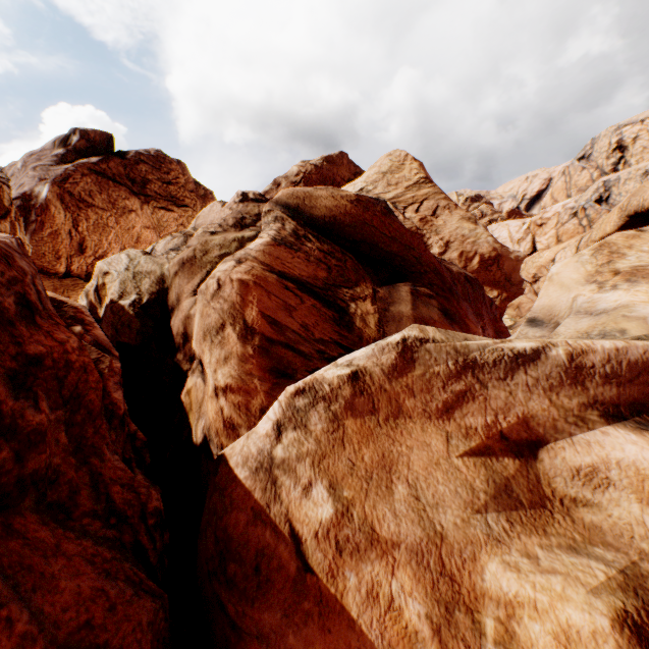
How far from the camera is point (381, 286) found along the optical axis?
9937 millimetres

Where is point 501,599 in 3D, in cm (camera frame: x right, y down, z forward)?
(182, 282, 335)

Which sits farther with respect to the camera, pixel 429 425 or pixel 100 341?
pixel 100 341

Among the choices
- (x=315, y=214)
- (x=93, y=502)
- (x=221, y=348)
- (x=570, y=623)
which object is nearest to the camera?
(x=570, y=623)

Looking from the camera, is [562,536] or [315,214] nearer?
[562,536]

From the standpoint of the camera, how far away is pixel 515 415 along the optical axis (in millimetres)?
4032

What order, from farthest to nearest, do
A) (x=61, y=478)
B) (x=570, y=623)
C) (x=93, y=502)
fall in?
1. (x=93, y=502)
2. (x=61, y=478)
3. (x=570, y=623)

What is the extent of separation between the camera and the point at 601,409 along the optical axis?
147 inches

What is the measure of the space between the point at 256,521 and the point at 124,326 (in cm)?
916

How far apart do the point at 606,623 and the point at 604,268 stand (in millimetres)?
4971

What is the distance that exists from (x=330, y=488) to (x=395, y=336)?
2.21 m

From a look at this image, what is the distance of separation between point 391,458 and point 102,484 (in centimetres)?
401

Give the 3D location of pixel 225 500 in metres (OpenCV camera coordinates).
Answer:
(-1.24, 2.22, 4.11)

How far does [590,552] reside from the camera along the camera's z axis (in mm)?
3309

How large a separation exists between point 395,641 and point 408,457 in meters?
1.77

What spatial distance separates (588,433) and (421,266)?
312 inches

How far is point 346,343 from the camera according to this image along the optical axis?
331 inches

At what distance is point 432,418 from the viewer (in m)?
4.40

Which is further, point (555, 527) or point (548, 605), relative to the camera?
point (555, 527)

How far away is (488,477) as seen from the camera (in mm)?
3969

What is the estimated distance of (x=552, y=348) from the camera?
3925 millimetres

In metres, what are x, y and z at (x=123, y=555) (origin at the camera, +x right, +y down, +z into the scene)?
(-2.42, 2.79, 3.94)

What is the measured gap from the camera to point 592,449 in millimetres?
3596
